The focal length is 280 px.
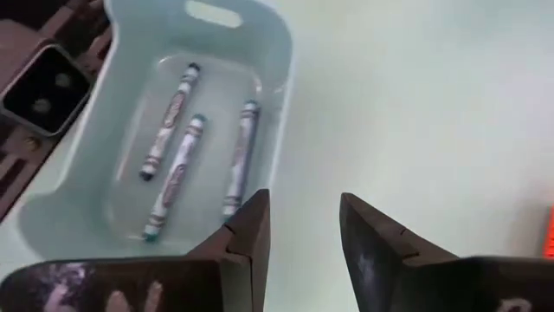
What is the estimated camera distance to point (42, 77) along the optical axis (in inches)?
5.85

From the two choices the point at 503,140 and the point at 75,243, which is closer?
the point at 75,243

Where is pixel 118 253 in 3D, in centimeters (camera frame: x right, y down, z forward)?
(-9.7, 5.7, 16.8)

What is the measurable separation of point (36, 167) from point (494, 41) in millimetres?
400

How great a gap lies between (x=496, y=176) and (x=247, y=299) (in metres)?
0.264

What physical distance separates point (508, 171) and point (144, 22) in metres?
0.308

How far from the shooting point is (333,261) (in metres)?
0.203

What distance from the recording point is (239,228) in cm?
7.4

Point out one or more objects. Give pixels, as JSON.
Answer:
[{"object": "clear tray", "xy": [259, 52]}]

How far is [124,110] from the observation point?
0.607ft

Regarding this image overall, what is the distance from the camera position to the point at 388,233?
0.236 feet

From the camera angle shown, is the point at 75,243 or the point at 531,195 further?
the point at 531,195

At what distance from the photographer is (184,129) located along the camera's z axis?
200 millimetres

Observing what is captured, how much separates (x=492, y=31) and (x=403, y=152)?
17.2 centimetres

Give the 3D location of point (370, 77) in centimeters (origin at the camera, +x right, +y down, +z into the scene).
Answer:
(8.0, -7.0, 24.5)

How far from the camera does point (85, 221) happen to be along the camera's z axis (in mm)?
162

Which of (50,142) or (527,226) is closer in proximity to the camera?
(50,142)

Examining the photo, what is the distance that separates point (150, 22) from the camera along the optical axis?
17.4cm
